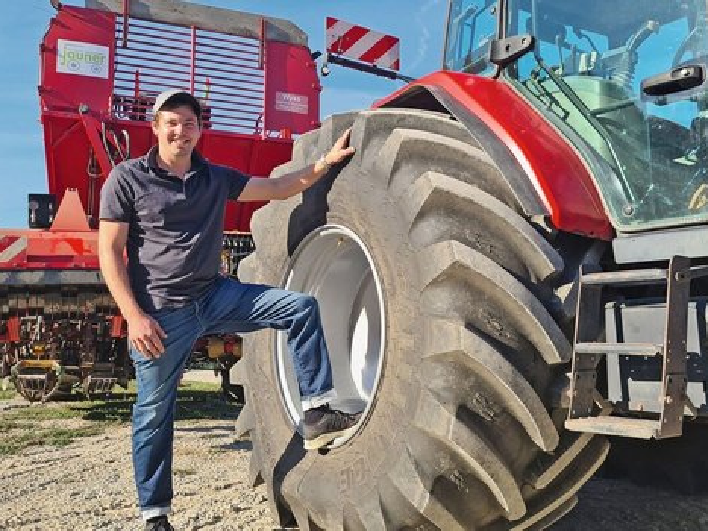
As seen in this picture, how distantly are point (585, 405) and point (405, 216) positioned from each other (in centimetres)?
78

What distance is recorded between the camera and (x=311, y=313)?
290 cm

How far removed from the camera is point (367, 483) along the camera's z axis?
2431mm

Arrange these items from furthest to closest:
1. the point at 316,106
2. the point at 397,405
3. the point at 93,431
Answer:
the point at 316,106 → the point at 93,431 → the point at 397,405

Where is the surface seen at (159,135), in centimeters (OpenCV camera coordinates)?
(-73, -49, 306)

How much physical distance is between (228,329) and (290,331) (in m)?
0.33

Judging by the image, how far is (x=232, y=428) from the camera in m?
6.20

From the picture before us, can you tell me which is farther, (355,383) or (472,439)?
(355,383)

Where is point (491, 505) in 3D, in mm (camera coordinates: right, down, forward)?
(389, 677, 2233)

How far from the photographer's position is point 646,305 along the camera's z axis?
210 cm

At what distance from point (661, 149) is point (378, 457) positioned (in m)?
1.23

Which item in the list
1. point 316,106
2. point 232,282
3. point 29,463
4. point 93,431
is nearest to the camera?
point 232,282

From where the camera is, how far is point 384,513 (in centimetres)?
233

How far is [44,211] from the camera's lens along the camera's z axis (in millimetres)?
6328

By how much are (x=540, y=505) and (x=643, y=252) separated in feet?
2.56

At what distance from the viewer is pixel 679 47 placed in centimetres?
226

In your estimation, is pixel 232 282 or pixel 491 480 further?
pixel 232 282

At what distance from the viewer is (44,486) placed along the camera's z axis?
162 inches

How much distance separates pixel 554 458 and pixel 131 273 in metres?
1.70

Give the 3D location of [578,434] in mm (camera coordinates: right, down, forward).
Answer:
(619, 467, 2177)

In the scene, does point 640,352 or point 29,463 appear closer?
point 640,352

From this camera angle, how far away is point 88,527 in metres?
3.33

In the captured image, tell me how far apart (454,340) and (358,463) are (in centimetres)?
61
